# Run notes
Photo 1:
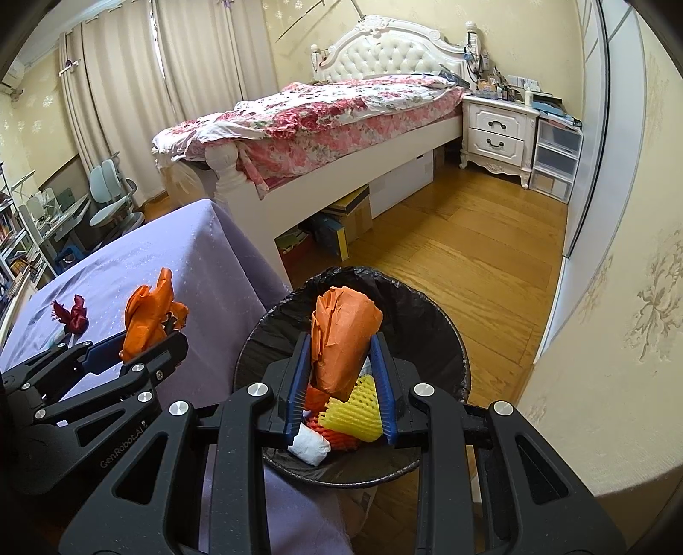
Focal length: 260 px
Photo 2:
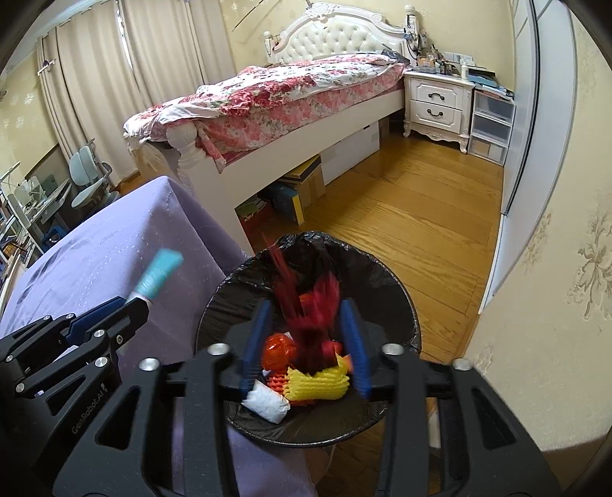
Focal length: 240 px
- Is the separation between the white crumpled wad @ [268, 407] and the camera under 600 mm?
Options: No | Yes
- Yes
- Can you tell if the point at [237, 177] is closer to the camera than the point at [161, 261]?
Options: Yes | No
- No
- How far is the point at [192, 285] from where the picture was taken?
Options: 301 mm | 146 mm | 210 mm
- 301 mm
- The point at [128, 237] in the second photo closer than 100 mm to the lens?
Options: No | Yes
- No
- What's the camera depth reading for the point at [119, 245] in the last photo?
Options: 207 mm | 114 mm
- 207 mm
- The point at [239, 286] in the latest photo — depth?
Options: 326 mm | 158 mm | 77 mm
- 326 mm
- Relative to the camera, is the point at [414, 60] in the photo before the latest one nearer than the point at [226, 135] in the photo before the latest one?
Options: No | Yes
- No
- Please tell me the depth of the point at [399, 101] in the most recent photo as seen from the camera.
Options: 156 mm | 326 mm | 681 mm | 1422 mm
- 1422 mm
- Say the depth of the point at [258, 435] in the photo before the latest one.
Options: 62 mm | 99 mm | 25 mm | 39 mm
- 62 mm
